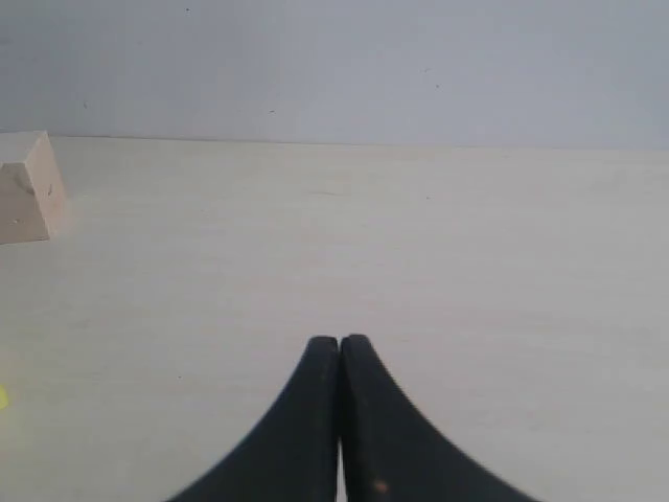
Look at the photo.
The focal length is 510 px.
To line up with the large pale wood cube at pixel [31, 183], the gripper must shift left.
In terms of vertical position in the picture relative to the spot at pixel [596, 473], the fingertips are further up.
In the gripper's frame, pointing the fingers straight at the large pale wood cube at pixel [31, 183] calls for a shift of 26.8 cm to the left and 5.1 cm down.
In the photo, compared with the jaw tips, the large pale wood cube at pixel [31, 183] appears higher.
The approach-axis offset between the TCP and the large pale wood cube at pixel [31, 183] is 35.6 cm.
